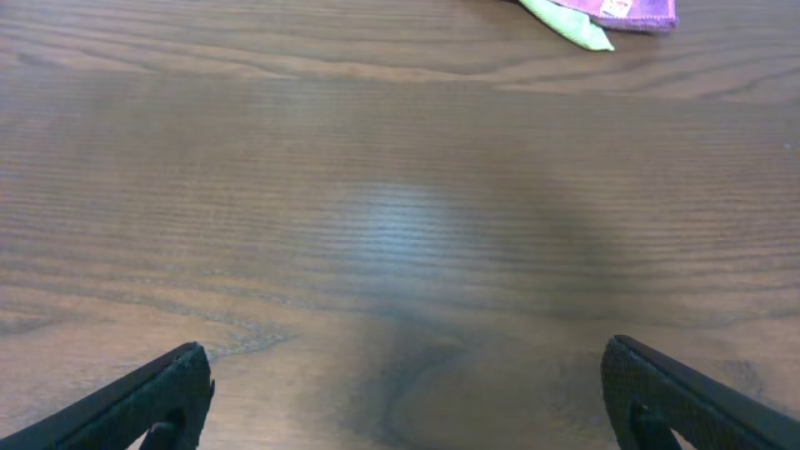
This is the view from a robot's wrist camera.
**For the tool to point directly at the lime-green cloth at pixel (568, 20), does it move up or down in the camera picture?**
up

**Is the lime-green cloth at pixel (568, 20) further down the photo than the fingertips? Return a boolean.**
false

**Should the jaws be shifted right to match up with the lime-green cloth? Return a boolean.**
true

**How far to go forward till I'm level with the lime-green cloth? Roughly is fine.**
about 0.27 m

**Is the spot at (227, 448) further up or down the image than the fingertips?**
down

